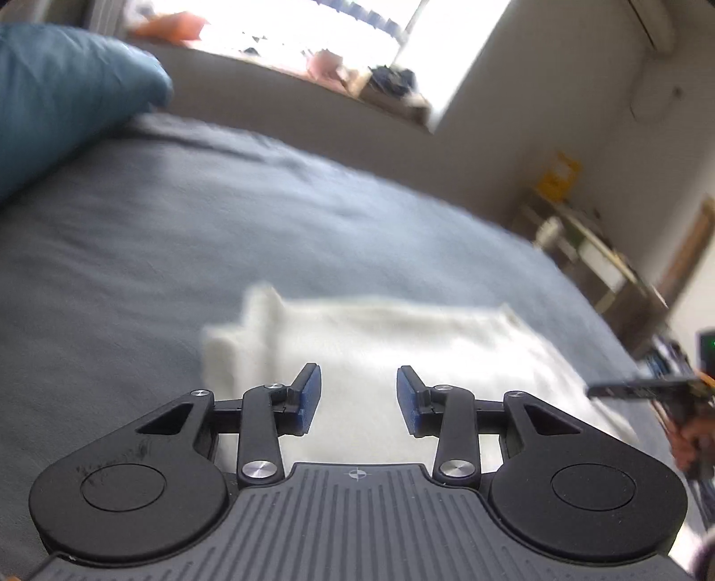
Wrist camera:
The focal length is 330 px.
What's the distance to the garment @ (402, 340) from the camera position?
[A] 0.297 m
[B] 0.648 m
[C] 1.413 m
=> A
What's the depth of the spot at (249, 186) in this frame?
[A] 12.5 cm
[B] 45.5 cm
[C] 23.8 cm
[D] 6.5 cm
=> B
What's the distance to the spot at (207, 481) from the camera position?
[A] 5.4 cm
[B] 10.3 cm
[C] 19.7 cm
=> A
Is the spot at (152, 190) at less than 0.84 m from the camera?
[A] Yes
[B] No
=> A
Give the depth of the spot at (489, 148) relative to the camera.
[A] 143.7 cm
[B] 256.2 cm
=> A
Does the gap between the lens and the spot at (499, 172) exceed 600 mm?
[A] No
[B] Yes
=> B
